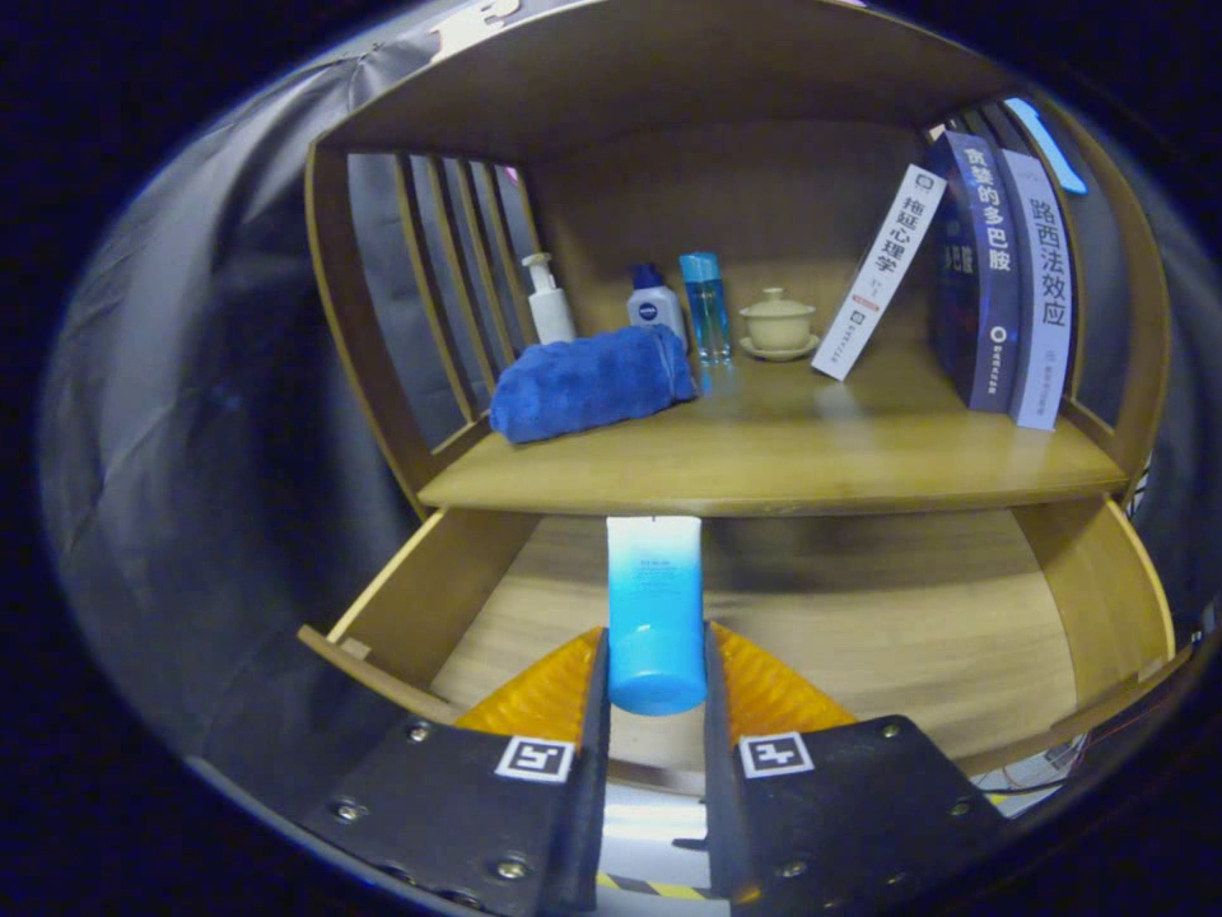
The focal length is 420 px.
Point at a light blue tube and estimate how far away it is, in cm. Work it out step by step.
Location: (652, 610)
Edge pixels: (609, 615), (702, 615)
Apparent size = 702 − 609 = 93 px
Actual size ≈ 3.2 cm
Distance from the camera = focal length × actual size ÷ apparent size = 420 × 3.2 ÷ 93 = 14.5 cm
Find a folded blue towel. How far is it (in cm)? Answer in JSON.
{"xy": [589, 380], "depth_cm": 31.5}
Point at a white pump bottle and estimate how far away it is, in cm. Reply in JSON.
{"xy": [547, 299], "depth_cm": 42.9}
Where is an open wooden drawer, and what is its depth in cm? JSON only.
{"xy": [854, 637], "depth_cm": 24.2}
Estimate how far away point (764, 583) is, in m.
0.300
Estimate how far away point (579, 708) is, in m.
0.089
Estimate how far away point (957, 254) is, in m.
0.232
